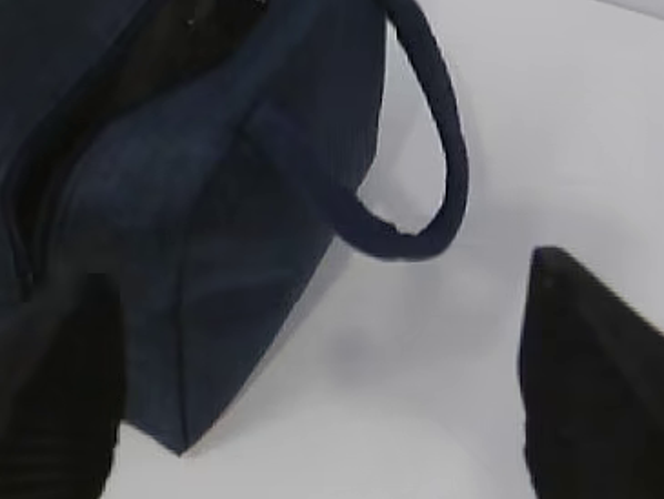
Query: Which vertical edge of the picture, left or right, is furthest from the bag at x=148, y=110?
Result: right
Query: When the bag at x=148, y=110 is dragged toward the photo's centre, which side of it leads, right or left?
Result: right
